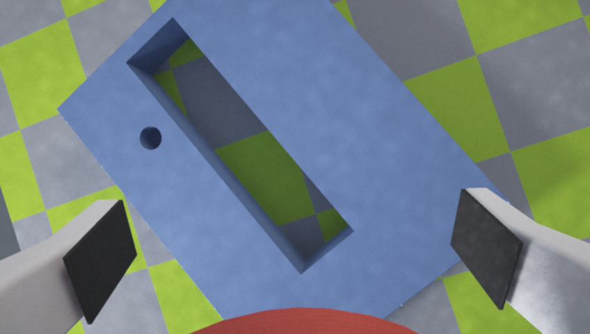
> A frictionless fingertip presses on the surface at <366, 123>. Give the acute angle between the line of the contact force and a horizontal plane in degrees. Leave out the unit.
90
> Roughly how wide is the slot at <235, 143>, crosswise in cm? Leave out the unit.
4
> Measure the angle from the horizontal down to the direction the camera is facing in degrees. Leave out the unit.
83
